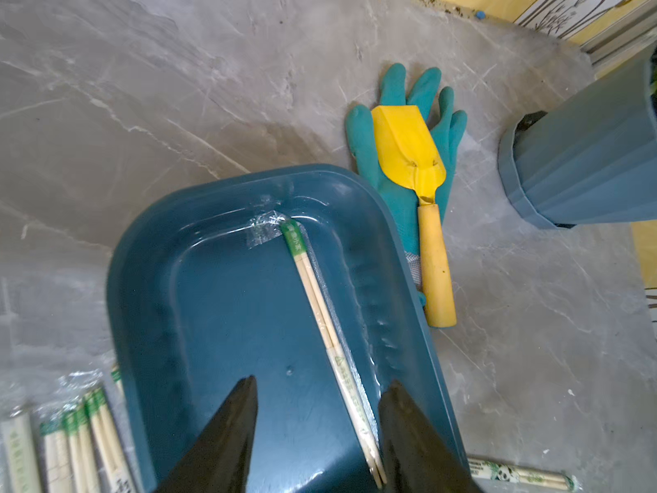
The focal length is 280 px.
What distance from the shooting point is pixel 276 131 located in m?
0.233

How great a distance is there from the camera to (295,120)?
24.1 centimetres

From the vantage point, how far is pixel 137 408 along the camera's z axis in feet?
0.400

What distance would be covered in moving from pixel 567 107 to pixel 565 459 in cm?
32.7

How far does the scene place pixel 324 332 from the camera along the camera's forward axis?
0.721 feet

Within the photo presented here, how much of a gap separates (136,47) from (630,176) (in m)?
0.392

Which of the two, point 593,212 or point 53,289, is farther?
point 593,212

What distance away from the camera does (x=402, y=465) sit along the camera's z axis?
79mm

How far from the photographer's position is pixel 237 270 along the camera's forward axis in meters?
0.204

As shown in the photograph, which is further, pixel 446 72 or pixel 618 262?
pixel 618 262

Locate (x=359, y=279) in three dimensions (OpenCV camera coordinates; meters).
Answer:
(0.024, 0.024, 0.223)

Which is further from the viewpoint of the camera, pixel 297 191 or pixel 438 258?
pixel 438 258

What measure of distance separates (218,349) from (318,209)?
121 millimetres

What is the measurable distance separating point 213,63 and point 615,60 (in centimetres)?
58.6

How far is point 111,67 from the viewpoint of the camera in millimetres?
192

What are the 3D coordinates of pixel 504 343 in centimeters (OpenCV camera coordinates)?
(17.6, 9.1, 29.1)

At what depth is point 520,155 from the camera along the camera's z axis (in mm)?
306

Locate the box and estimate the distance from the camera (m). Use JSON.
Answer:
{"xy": [216, 320], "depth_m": 0.193}
